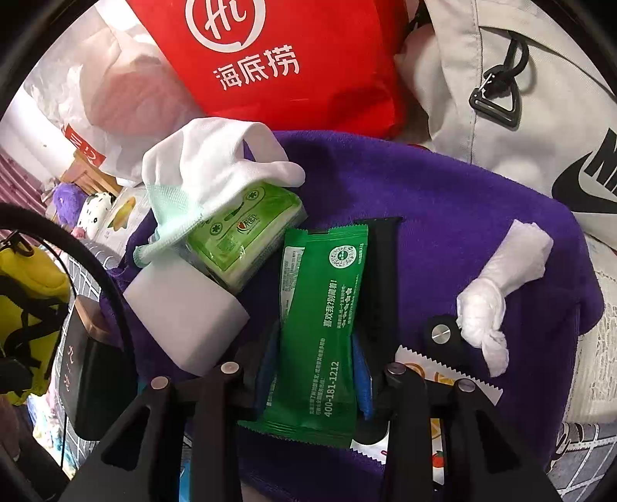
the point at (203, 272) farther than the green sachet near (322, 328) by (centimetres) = 2.7
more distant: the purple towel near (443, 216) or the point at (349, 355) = purple towel near (443, 216)
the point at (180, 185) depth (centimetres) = 14.1
